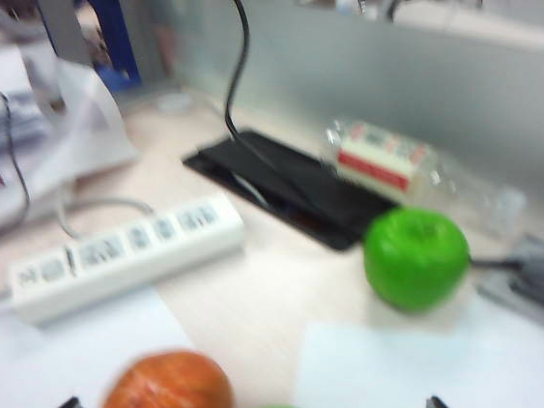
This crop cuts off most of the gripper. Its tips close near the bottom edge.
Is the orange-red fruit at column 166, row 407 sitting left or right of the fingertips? left
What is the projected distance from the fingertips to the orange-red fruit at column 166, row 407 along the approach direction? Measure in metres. 0.087 metres
